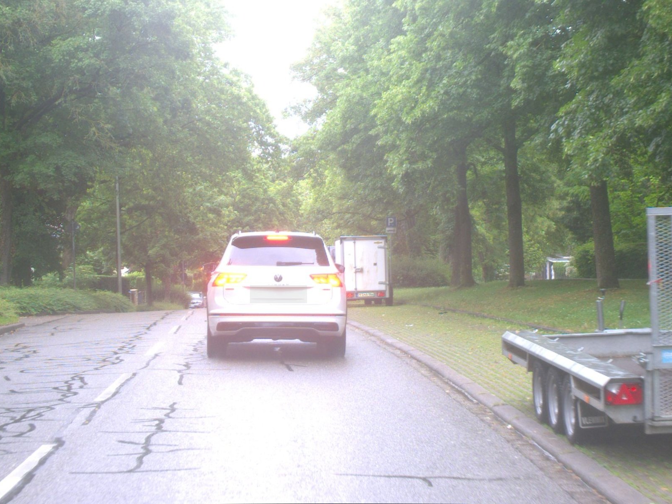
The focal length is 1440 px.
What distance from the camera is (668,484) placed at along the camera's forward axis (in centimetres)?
870

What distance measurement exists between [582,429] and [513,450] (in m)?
0.53

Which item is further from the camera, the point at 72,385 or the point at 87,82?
the point at 87,82

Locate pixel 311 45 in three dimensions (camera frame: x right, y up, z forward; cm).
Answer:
(-113, 959, 6741)

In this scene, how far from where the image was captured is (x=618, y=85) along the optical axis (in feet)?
70.5

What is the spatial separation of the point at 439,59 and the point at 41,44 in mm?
21132

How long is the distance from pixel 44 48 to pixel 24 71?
107 centimetres

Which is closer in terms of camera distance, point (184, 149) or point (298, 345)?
point (298, 345)

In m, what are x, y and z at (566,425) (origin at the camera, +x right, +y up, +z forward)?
(1.72, -1.29, 10.77)

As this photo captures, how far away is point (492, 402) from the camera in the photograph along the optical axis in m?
13.5

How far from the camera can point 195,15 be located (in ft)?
168

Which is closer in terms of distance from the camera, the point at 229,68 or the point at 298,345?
the point at 298,345

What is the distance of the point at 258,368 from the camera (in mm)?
17165

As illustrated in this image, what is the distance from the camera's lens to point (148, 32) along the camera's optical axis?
47815 millimetres

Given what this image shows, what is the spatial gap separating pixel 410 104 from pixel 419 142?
2.46 ft

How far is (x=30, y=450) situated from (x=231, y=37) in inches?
1818

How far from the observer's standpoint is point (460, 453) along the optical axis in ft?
33.8

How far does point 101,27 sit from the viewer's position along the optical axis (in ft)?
166

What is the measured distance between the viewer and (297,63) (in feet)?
219

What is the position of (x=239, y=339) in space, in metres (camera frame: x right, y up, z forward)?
(-1.21, -1.09, 18.03)

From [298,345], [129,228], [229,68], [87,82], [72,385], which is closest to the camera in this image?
[72,385]

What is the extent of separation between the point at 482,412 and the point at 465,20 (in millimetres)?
15966

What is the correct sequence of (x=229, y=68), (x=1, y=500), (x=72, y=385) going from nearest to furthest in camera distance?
(x=1, y=500), (x=72, y=385), (x=229, y=68)
